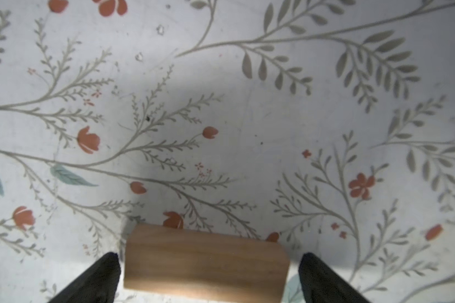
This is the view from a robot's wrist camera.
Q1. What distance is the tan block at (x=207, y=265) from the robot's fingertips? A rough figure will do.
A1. 1 centimeter

